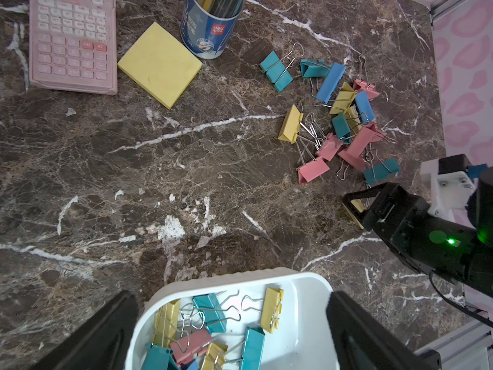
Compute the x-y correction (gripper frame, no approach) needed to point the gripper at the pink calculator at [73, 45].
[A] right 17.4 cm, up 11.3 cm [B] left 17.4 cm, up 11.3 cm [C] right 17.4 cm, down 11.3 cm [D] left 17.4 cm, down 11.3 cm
B
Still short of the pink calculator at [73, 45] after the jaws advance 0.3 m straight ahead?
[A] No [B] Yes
A
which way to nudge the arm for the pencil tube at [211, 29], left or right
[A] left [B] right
A
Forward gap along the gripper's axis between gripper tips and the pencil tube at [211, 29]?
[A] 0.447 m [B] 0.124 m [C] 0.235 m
C
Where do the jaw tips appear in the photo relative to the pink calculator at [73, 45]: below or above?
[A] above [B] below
B
